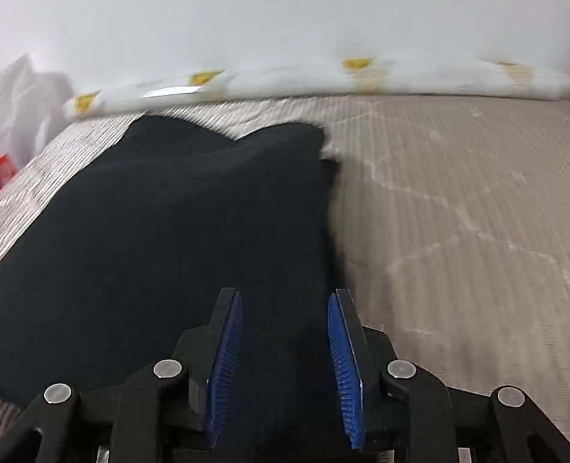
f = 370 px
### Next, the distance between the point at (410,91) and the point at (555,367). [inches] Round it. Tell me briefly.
The Euclidean distance from the point at (410,91) to the point at (555,367) measures 17in.

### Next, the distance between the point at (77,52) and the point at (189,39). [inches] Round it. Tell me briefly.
The Euclidean distance from the point at (77,52) to the point at (189,39) measures 9in.

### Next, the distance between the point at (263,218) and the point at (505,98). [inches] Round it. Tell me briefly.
The Euclidean distance from the point at (263,218) to the point at (505,98) measures 17in.

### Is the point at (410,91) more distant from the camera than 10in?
yep

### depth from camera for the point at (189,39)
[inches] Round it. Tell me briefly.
The point at (189,39) sits 21in from the camera.

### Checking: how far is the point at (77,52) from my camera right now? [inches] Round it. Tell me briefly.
Seen from the camera, the point at (77,52) lies at a depth of 22in.

